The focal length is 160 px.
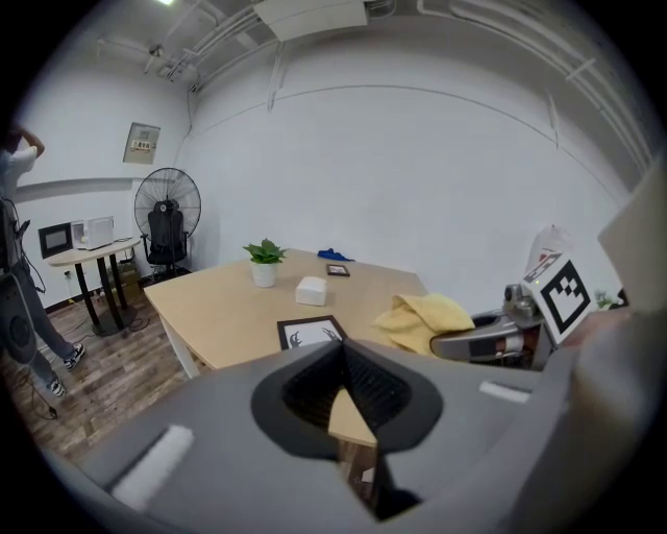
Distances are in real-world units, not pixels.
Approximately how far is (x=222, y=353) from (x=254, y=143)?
5.605ft

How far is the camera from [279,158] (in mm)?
1131

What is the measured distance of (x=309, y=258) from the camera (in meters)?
1.061

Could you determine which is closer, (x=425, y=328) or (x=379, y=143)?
(x=425, y=328)

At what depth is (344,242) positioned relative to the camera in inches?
44.55

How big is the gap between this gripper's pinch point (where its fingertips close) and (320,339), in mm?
252

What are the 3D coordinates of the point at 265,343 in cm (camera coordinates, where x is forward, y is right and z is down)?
(30.0, -15.0, 16.8)

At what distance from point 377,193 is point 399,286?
634mm

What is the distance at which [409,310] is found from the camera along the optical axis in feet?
0.628

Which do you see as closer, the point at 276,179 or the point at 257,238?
the point at 276,179

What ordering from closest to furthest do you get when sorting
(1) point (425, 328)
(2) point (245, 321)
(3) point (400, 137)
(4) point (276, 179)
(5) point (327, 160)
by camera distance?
(1) point (425, 328) < (2) point (245, 321) < (3) point (400, 137) < (5) point (327, 160) < (4) point (276, 179)

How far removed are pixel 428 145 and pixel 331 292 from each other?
1121 mm

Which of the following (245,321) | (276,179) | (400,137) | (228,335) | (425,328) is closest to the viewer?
(425,328)

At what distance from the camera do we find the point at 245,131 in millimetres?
1172

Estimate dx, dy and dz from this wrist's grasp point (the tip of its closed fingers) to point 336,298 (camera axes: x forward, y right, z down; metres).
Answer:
(0.442, -0.004, 0.066)

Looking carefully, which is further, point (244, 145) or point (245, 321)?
point (244, 145)

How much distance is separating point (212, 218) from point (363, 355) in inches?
85.03

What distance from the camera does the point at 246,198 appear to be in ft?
4.340

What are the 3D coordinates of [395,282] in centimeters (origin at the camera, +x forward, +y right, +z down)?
(80.1, 32.2, 8.9)

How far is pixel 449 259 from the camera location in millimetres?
922

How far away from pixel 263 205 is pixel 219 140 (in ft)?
3.868

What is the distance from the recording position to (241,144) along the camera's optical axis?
1216 millimetres

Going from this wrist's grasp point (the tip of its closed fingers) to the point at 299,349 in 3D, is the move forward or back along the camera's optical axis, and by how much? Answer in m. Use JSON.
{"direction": "back", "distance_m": 0.020}

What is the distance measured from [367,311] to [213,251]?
2.014 meters

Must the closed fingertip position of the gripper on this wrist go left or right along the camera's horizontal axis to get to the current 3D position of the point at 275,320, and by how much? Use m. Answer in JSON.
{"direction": "left", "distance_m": 0.163}

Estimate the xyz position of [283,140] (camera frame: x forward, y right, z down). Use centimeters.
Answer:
(108.4, -43.1, -106.0)

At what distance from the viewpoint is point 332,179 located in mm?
1050
